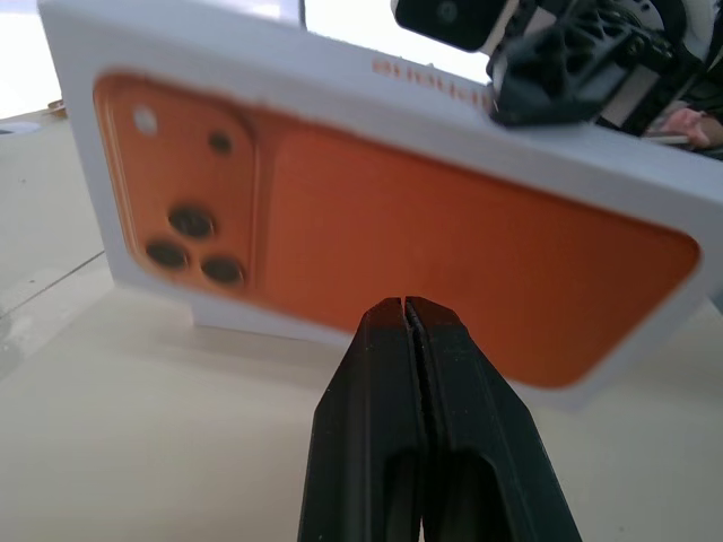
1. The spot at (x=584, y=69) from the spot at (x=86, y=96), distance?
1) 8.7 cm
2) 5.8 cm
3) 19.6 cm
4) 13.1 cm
4) 13.1 cm
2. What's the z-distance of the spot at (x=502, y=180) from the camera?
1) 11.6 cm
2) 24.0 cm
1) 11.6 cm
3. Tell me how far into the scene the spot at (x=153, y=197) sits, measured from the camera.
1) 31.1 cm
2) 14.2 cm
2) 14.2 cm
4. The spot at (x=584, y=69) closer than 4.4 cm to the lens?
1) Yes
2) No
2) No
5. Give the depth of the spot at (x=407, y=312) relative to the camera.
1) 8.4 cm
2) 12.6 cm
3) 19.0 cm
1) 8.4 cm
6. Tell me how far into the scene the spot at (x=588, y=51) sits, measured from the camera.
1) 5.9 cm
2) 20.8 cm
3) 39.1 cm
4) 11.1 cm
4) 11.1 cm
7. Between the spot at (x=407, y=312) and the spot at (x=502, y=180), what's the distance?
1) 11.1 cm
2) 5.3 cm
2) 5.3 cm
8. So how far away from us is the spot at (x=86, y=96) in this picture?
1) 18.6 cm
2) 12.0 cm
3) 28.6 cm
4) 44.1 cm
2) 12.0 cm
